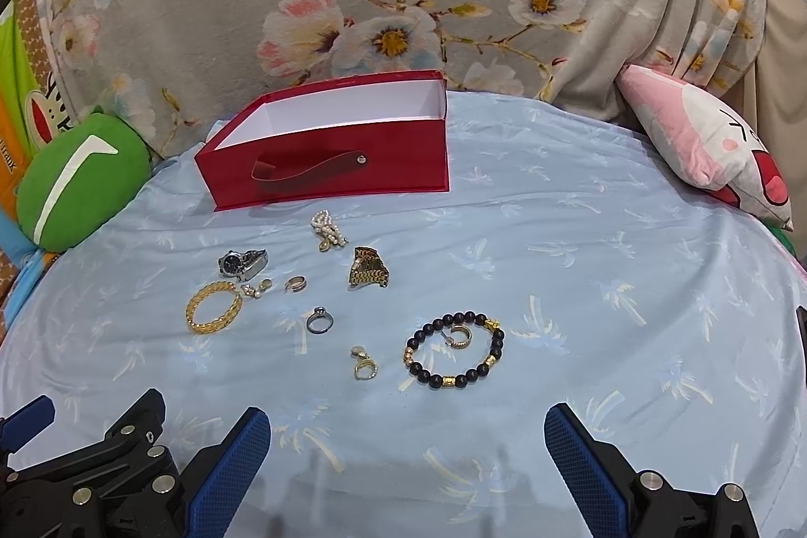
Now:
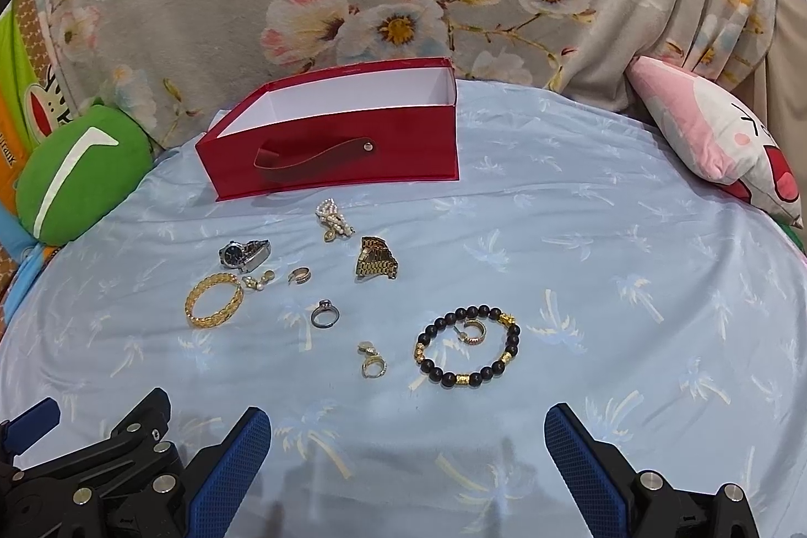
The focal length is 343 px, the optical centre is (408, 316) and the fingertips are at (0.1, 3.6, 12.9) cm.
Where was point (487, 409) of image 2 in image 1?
[473, 408]
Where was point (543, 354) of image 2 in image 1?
[526, 357]
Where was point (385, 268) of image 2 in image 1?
[377, 277]
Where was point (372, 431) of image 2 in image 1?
[364, 428]
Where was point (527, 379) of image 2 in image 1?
[511, 380]
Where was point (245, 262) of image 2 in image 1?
[244, 271]
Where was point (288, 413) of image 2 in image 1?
[284, 412]
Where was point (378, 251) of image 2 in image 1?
[370, 261]
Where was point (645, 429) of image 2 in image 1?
[626, 427]
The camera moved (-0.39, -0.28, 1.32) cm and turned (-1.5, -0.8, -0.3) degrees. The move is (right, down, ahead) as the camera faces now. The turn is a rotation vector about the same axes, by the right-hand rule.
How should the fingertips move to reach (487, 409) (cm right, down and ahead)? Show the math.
In image 1: (473, 408)
Lens distortion: too large to triangulate
Depth ≈ 18.4 cm
Right of the camera ≈ 4.4 cm
Down from the camera ≈ 5.2 cm
Offset = (right, down, depth) - fingertips = (4.4, 5.2, 18.4) - (0.1, 3.6, 12.9) = (4.3, 1.6, 5.5) cm
Between the fingers? no
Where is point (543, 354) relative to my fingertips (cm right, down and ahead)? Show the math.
In image 1: (526, 357)
Lens distortion: too large to triangulate
Depth ≈ 20.4 cm
Right of the camera ≈ 8.5 cm
Down from the camera ≈ 2.4 cm
Offset = (right, down, depth) - fingertips = (8.5, 2.4, 20.4) - (0.1, 3.6, 12.9) = (8.4, -1.2, 7.5) cm
Between the fingers? no
